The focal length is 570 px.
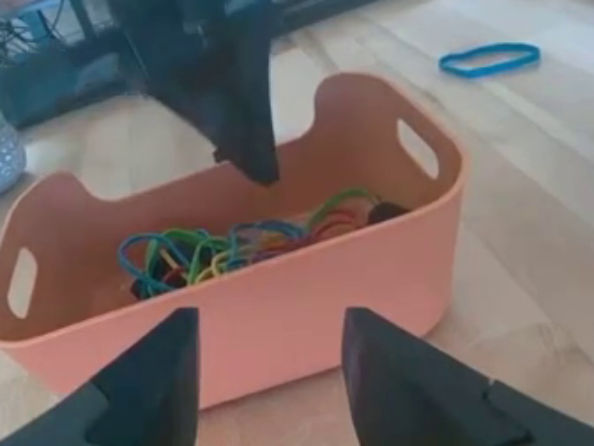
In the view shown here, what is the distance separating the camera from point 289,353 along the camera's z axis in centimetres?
24.1

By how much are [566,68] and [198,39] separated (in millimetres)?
315

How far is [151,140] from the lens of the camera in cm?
52.2

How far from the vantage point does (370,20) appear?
0.65 m

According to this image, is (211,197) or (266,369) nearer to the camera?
(266,369)

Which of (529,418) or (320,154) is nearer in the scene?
(529,418)

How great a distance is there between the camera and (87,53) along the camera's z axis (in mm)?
219

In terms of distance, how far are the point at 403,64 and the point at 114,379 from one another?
0.49m

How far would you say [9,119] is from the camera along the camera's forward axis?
0.684ft

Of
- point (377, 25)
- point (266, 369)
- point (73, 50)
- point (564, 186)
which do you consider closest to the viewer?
point (73, 50)

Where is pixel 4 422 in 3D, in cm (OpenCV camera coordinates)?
(-15.0, 10.2, 27.4)

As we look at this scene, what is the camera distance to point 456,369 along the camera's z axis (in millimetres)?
80

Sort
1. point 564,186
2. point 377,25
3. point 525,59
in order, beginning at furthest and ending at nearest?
point 377,25 → point 525,59 → point 564,186

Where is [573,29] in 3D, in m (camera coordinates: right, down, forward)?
(0.222, -0.157, 0.501)

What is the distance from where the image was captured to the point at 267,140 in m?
0.27

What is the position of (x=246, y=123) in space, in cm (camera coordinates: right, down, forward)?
(-2.4, -4.6, 26.6)

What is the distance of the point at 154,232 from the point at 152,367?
24.9cm

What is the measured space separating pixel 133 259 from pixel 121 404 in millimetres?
277

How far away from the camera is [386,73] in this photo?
1.708 feet

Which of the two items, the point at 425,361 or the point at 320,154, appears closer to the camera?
the point at 425,361

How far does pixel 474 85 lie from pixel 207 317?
0.33 metres

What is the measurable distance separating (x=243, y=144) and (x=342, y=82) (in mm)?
82

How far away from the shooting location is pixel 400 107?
29.6 centimetres
